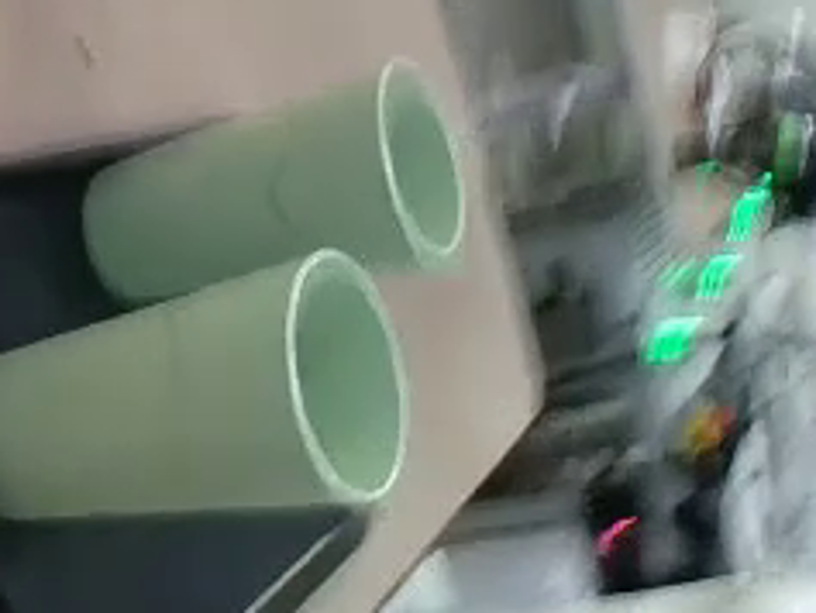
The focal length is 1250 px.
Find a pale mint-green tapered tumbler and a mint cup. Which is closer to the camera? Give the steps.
Pale mint-green tapered tumbler: at (349, 170), depth ~ 48.9 cm
Mint cup: at (256, 390), depth ~ 38.7 cm
Depths: 38.7 < 48.9
Closer to the camera: mint cup
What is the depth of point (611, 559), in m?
2.751
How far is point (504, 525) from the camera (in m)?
2.571
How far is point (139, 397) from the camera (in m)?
0.407
